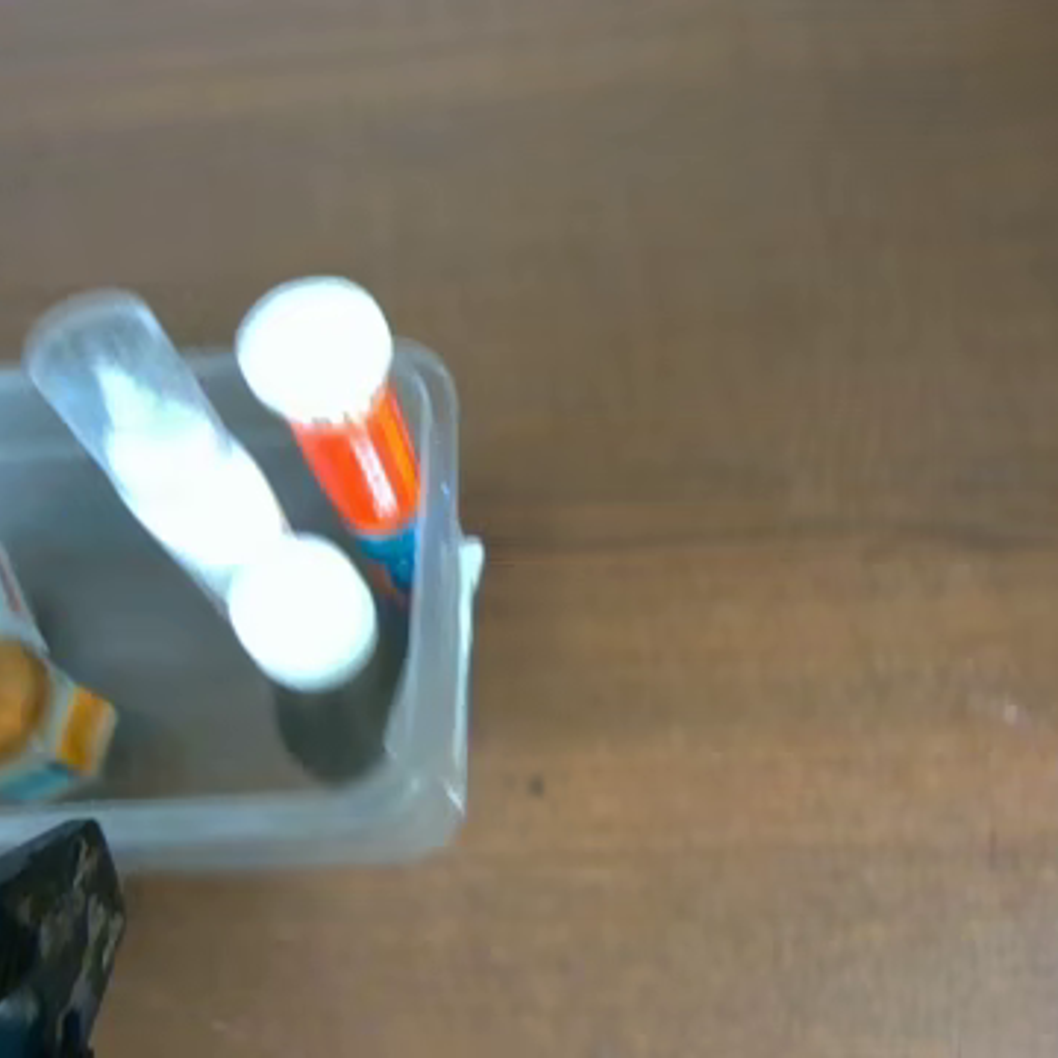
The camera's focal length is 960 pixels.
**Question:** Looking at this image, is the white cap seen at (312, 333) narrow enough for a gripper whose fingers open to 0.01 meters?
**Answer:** no

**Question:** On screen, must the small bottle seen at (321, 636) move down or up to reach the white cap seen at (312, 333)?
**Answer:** up

